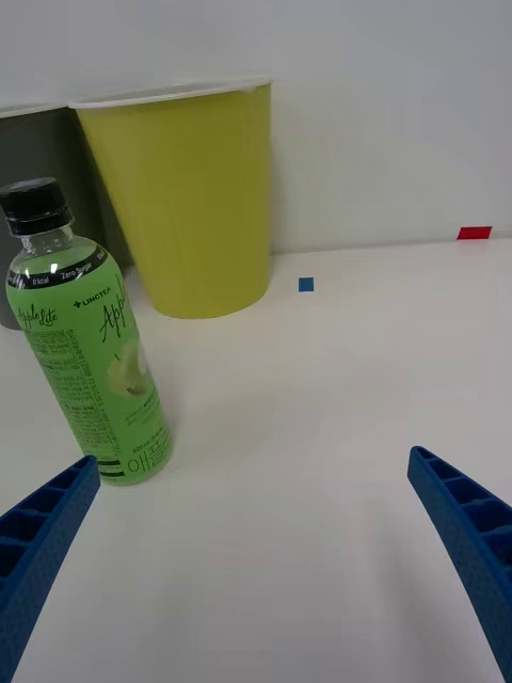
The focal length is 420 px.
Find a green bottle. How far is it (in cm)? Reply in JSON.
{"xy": [92, 356], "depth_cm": 23.8}
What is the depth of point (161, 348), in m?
0.446
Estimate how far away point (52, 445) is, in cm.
34.3
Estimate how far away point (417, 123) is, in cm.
52.0
